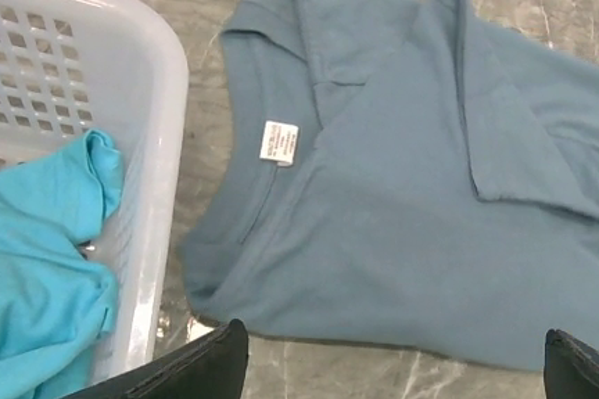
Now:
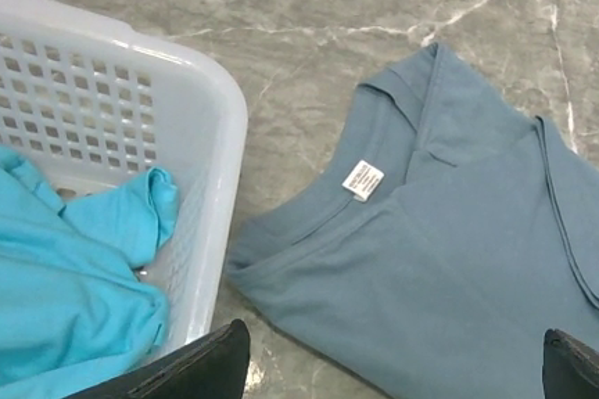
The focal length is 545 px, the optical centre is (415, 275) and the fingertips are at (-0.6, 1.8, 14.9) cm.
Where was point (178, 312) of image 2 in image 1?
[125, 292]
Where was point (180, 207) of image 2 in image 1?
[126, 173]
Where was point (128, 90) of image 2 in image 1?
[47, 41]
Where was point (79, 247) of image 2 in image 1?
[11, 224]
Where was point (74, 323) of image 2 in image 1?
[8, 311]
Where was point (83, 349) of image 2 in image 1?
[22, 340]
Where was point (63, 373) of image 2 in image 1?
[0, 367]
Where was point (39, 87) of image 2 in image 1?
out of view
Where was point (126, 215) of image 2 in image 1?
[65, 185]
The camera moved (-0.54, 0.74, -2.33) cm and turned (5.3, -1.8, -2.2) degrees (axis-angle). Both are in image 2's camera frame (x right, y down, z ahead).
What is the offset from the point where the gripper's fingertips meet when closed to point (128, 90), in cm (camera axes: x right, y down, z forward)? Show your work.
Match in image 1: (47, 41)
Lens distortion: small
Without the rotation = (47, 41) rotated by (-5.3, 1.8, 2.2) degrees = (91, 90)
Shift in x = 91 − 128 = -37 px
Pixels from centre = 91 − 415 = -324 px
Depth = (focal length × move right − pixels from centre × move ahead) / shift = (545 × (-0.54) − (-324) × (-2.33)) / (-37) = (-294.3 − 754.92) / (-37) = -1049.22 / (-37) = 28.4 cm
Right of the camera ≈ -15.2 cm
Down from the camera ≈ -9.7 cm
Offset = (right, down, depth) − fingertips = (-15.2, -9.7, 28.4) − (-0.6, 1.8, 14.9) = (-14.6, -11.5, 13.5) cm
Is that point where the fingertips would close? no
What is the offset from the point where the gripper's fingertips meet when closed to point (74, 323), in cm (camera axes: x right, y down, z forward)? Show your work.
Match in image 1: (8, 311)
Lens distortion: small
Without the rotation = (8, 311) rotated by (-5.3, 1.8, 2.2) degrees = (29, 345)
Shift in x = 29 − 74 = -45 px
Pixels from centre = 29 − 415 = -386 px
Depth = (focal length × move right − pixels from centre × move ahead) / shift = (545 × (-0.54) − (-386) × (-2.33)) / (-45) = (-294.3 − 899.38) / (-45) = -1193.68 / (-45) = 26.5 cm
Right of the camera ≈ -16.9 cm
Down from the camera ≈ 2.4 cm
Offset = (right, down, depth) − fingertips = (-16.9, 2.4, 26.5) − (-0.6, 1.8, 14.9) = (-16.3, 0.6, 11.6) cm
Is that point where the fingertips would close? no
